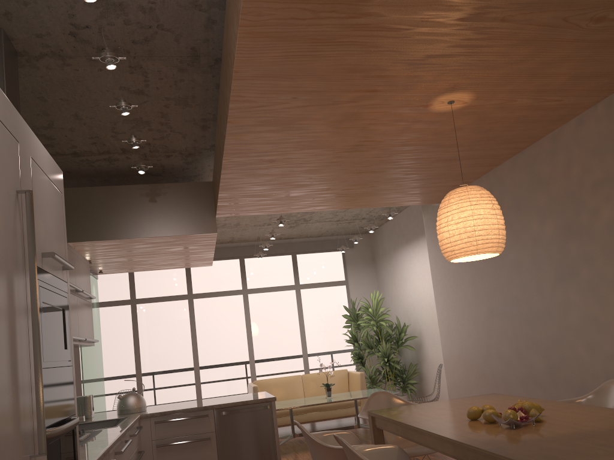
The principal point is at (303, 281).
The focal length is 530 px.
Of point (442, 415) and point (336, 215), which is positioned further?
point (336, 215)

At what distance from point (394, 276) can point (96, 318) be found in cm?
517

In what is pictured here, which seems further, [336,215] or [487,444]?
[336,215]

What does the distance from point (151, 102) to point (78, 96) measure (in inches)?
21.2

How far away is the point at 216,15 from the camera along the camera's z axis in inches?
128

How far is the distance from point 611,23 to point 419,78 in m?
0.98

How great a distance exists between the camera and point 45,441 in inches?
66.9

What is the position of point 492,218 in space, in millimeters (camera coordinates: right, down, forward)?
(1126, -375, 3146)

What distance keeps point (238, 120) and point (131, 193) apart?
8.51 feet

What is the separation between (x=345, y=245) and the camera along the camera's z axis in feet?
34.5

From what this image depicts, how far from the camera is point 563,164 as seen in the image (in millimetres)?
4107

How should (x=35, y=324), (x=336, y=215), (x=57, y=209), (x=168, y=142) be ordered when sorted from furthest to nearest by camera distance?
(x=336, y=215), (x=168, y=142), (x=57, y=209), (x=35, y=324)

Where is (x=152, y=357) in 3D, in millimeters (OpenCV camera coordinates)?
(-2734, 1374, 9570)

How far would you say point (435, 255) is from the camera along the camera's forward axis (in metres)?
6.39

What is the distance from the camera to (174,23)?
10.7 feet

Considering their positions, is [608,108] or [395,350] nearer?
[608,108]

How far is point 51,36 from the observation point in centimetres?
327

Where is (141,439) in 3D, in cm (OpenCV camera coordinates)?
(-140, 136, 456)

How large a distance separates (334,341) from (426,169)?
19.3 ft

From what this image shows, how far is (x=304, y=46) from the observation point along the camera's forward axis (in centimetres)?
260

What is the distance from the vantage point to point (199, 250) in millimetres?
6499

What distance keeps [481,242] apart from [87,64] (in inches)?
113

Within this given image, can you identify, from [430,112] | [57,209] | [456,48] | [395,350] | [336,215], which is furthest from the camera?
[395,350]
